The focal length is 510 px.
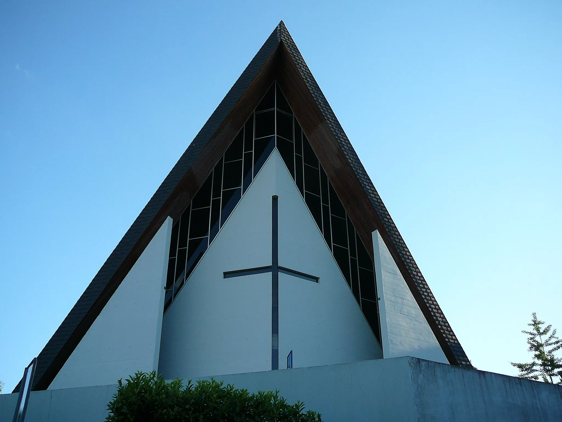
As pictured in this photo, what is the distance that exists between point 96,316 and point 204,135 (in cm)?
606

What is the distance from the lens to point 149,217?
47.6 ft

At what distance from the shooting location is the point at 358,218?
16406mm

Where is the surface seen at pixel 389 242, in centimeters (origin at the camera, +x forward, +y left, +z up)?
(1500, -320, -92)

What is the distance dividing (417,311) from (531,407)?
498 centimetres

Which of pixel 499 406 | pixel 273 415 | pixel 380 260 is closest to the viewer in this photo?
pixel 273 415

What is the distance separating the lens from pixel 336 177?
55.4 feet

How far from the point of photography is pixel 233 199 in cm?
1655

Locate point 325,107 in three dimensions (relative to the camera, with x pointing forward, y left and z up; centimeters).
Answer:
(1619, -141, 331)

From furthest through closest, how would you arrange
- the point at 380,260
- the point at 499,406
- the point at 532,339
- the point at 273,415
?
the point at 532,339 > the point at 380,260 > the point at 499,406 > the point at 273,415

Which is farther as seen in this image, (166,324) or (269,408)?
(166,324)

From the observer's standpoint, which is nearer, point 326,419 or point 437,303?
point 326,419

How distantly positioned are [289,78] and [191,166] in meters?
4.92

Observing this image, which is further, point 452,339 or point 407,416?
point 452,339

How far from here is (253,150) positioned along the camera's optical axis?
674 inches

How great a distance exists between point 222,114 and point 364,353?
8.61m

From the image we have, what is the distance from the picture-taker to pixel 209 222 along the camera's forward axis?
53.8 feet

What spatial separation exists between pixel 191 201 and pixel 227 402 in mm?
10363

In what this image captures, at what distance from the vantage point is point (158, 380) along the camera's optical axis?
708 centimetres

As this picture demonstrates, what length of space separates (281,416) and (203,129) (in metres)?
10.1

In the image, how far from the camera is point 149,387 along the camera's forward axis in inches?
271

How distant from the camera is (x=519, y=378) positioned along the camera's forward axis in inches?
384

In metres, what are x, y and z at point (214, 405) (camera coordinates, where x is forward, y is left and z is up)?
(6.99, 0.91, -2.68)
